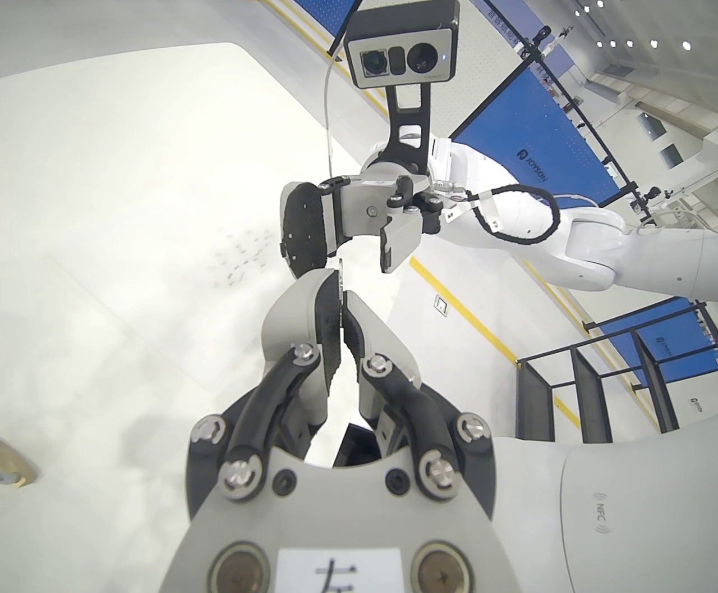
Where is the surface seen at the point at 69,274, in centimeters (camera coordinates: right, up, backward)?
(-26.4, 2.1, -23.7)

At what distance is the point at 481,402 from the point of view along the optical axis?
171.3cm

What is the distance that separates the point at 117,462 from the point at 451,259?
231.5cm

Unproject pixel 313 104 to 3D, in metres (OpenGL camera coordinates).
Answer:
(-0.267, 1.481, -2.016)

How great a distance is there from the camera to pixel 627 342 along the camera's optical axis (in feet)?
11.394

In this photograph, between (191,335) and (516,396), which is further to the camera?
(516,396)

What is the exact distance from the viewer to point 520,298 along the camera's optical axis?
109.90 inches

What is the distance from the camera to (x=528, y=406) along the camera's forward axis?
1876mm

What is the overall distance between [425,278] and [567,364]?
88.09 inches

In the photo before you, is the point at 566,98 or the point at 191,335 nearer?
the point at 191,335

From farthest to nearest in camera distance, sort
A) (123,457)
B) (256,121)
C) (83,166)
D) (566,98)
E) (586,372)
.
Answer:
(566,98) > (586,372) > (256,121) > (83,166) > (123,457)

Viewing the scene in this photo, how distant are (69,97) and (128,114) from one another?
67mm

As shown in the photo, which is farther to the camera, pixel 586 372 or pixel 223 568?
pixel 586 372

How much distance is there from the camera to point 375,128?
2.504 meters

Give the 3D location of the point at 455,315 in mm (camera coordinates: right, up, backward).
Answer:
(778, -135, -1936)

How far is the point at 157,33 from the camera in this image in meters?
1.375

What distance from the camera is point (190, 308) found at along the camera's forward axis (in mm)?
292

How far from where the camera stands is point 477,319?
209.8cm

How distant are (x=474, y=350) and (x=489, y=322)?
0.442m

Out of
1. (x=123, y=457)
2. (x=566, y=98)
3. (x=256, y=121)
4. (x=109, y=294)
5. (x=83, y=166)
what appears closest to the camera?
(x=123, y=457)

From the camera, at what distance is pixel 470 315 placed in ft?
6.726

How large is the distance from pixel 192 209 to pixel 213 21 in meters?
2.360

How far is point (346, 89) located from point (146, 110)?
8.990ft
